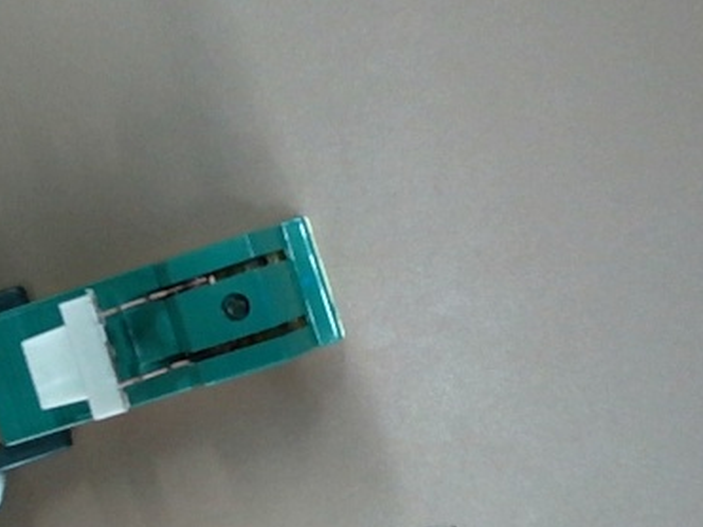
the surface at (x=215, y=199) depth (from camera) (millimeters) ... 267
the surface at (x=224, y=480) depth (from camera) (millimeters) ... 265
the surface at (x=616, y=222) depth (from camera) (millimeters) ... 279
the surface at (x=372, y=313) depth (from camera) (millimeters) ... 271
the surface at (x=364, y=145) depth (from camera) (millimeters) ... 272
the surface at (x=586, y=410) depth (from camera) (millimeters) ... 277
